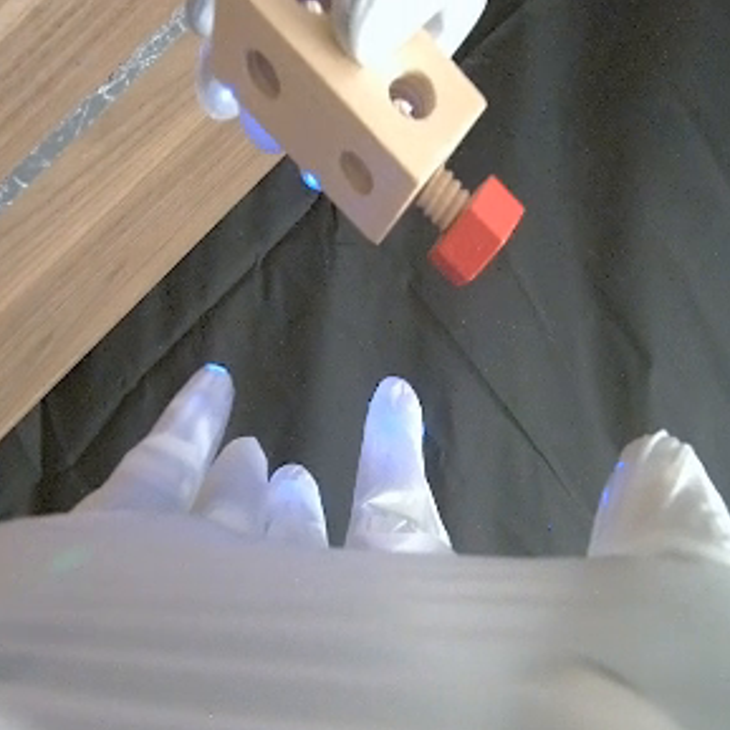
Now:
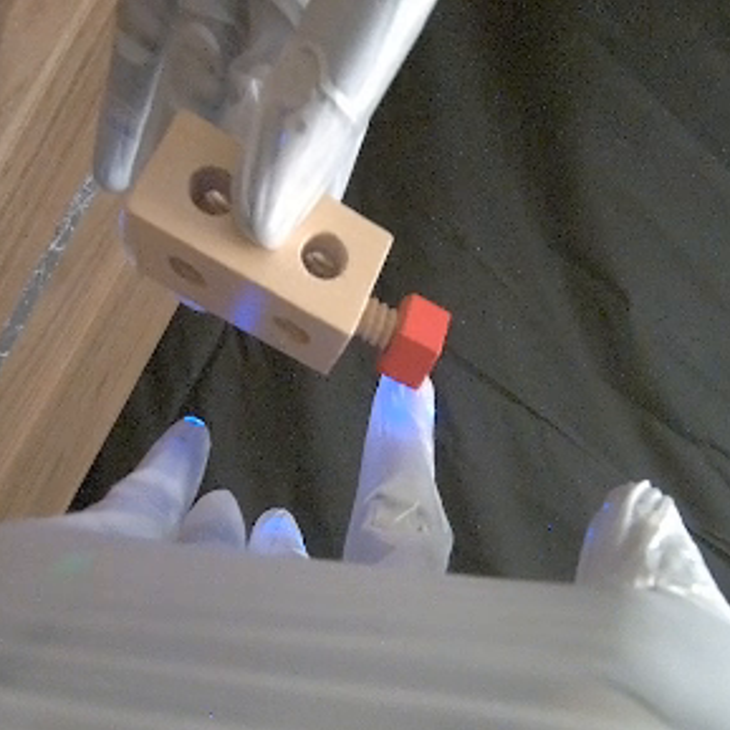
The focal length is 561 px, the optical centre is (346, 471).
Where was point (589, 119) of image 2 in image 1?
[658, 179]
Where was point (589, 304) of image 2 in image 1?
[613, 356]
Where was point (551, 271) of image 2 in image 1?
[585, 313]
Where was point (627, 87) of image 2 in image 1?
[702, 160]
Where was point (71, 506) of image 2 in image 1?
[52, 391]
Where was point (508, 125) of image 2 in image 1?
[580, 159]
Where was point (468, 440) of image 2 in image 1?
[463, 451]
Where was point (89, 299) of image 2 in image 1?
[125, 171]
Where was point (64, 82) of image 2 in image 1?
out of view
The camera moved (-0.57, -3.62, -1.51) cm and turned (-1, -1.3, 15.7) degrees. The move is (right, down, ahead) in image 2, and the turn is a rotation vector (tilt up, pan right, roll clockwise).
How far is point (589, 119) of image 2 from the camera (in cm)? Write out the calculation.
In image 1: (658, 179)
Lens distortion: small, but non-square pixels can throw off triangulation
Depth by eye ~ 66.7 cm
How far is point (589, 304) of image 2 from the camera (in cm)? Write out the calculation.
In image 1: (613, 356)
Lens distortion: small, but non-square pixels can throw off triangulation
Depth by eye ~ 66.9 cm
